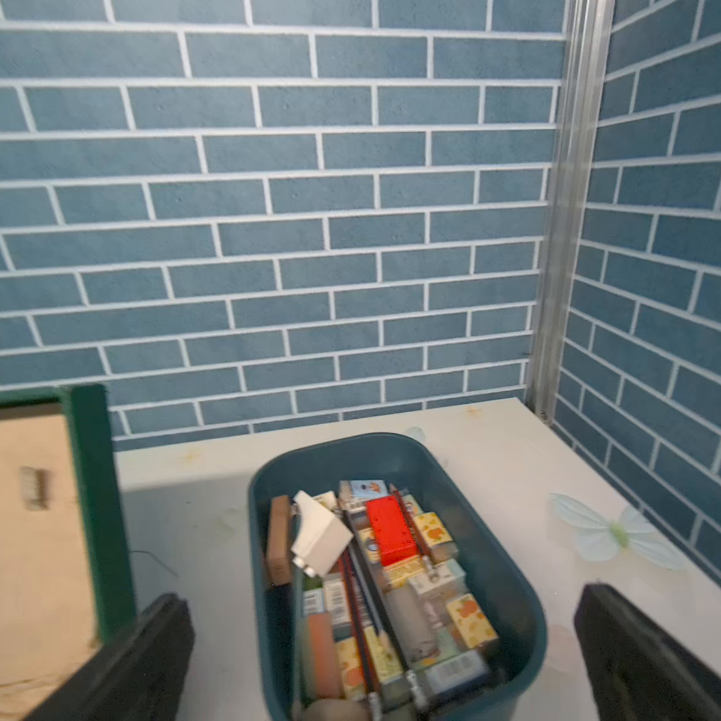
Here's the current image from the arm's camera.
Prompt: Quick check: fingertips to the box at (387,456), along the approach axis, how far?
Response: 0.280m

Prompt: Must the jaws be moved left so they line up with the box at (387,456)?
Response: no

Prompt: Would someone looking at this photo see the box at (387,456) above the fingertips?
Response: yes

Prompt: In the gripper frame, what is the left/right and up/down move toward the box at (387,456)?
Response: right by 0.011m / down by 0.173m

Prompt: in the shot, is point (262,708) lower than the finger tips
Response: yes

